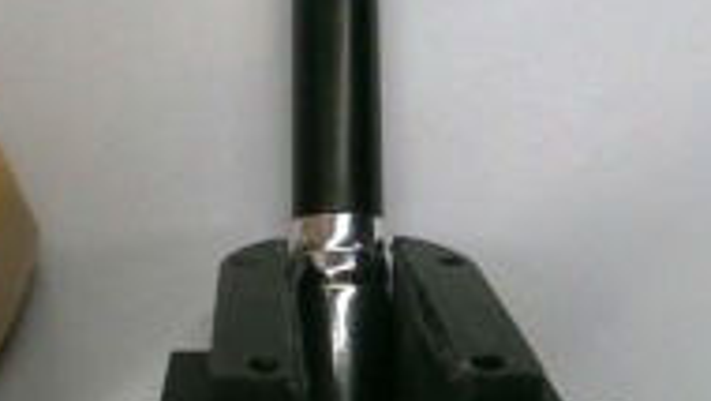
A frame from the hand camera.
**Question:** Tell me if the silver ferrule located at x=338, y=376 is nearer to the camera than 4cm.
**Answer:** no

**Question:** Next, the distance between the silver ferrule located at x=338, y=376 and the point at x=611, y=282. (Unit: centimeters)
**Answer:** Estimated: 4.7cm.

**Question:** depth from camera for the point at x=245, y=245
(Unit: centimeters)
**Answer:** I'd estimate 11.2cm.

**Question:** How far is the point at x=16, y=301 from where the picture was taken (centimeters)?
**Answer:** I'd estimate 9.9cm.

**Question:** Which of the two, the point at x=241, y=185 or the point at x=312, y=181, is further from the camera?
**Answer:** The point at x=241, y=185 is more distant.

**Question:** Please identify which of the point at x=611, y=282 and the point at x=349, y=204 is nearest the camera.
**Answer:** Should be the point at x=349, y=204.

